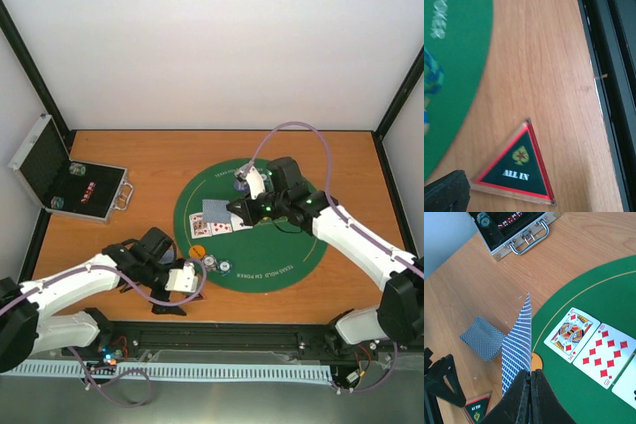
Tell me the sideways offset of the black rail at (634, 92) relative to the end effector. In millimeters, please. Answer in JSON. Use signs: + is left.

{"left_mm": -67}

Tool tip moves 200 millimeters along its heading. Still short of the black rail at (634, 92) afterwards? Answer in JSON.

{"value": false}

